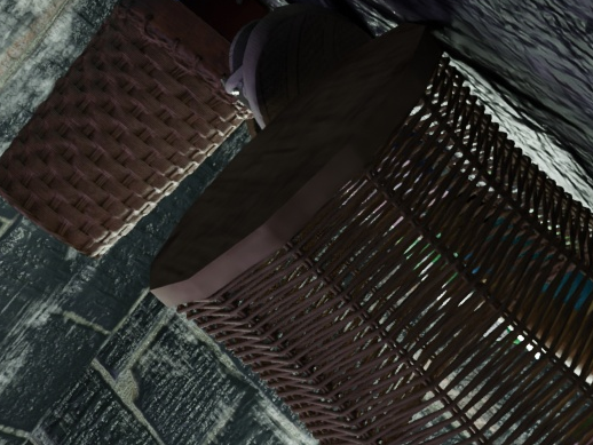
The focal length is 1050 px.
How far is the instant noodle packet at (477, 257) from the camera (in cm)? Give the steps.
Endpoints: (452, 195), (532, 297)
Physical span ≈ 13.7 cm
Span in pixels = √((532 - 452)² + (297 - 195)²) = 130 px
Depth = focal length × physical span / span in pixels = 1050 × 13.7 / 130 = 110.7 cm
